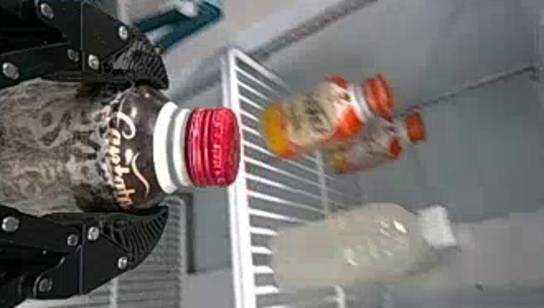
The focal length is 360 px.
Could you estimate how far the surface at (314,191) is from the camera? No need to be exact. around 18 inches
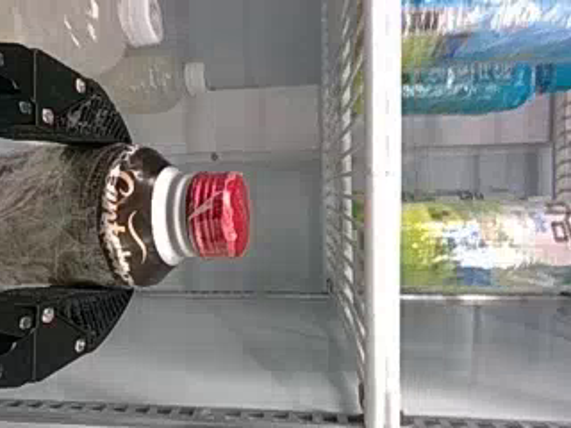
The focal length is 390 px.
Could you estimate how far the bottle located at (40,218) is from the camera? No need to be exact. around 6 inches
